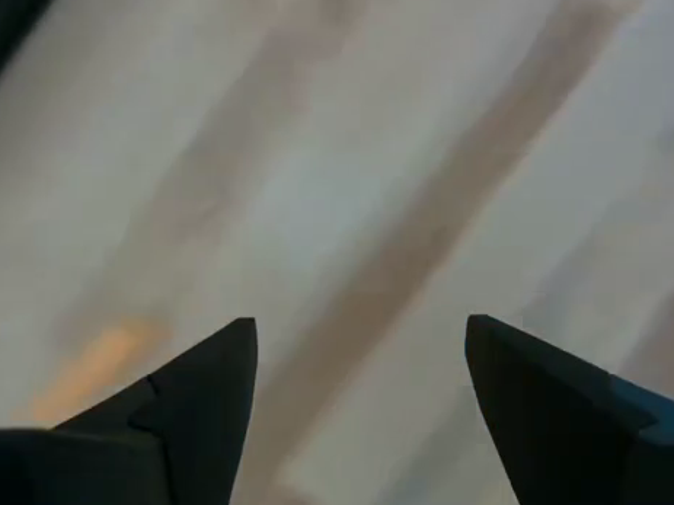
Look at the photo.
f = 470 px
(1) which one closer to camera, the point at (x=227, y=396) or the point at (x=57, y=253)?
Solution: The point at (x=227, y=396).
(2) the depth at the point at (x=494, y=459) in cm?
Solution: 22.5 centimeters.
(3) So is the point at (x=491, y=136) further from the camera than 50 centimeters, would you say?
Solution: No.
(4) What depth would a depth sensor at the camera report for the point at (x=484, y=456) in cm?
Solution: 22.5 centimeters.
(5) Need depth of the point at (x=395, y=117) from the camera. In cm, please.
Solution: 22.4 centimeters.
